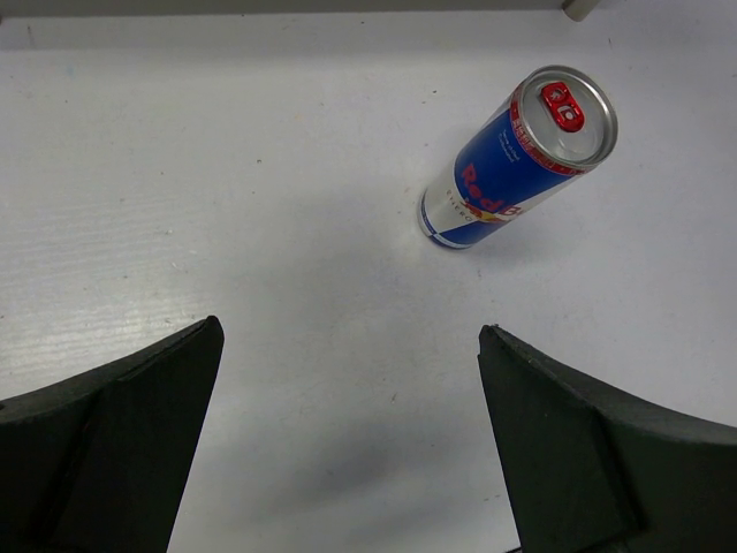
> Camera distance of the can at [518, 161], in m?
Around 0.209 meters.
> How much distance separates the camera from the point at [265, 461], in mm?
Around 262 millimeters.
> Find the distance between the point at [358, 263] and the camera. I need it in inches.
Around 11.9 inches.
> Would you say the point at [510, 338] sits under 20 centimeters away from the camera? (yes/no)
Yes.
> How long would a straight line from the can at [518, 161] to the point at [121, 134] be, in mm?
Around 241 millimeters.
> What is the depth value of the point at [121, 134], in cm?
Around 28.3 centimeters.
